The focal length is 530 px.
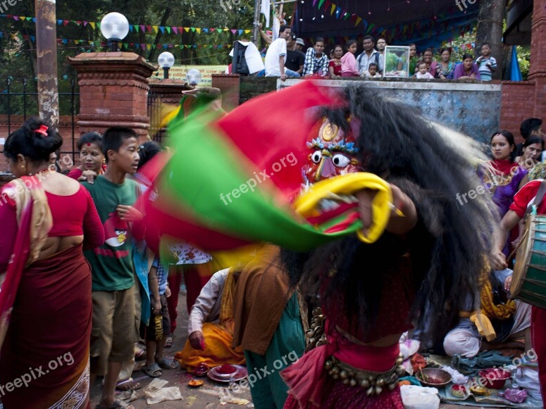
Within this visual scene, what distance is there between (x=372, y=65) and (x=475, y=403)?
6.86m

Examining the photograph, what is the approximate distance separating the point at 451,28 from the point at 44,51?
38.0 feet

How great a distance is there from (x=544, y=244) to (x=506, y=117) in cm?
642

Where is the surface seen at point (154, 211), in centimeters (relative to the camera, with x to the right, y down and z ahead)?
(-36, 2, 162)

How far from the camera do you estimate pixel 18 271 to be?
9.58 feet

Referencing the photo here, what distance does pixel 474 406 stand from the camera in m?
4.47

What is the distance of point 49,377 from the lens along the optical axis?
3.17m

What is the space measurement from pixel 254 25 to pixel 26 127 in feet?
38.2

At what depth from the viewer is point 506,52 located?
11.3m

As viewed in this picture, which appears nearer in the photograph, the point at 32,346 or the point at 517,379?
the point at 32,346

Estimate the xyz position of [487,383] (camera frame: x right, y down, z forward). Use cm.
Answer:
(192, 160, 470)

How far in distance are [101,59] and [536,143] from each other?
16.5 ft

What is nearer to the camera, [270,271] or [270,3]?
[270,271]

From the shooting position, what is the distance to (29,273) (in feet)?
9.99

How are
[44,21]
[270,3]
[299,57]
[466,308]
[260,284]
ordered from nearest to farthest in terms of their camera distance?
[466,308] < [260,284] < [44,21] < [299,57] < [270,3]

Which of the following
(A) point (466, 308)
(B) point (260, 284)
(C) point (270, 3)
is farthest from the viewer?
(C) point (270, 3)

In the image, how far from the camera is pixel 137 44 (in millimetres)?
18929

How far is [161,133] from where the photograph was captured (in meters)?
2.38

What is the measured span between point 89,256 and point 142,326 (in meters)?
1.30

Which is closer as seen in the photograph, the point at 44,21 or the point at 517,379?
the point at 517,379

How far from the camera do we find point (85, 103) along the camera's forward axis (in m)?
6.40

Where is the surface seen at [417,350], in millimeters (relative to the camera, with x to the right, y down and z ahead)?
(1409, 1430, 5146)

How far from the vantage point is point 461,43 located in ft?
84.5
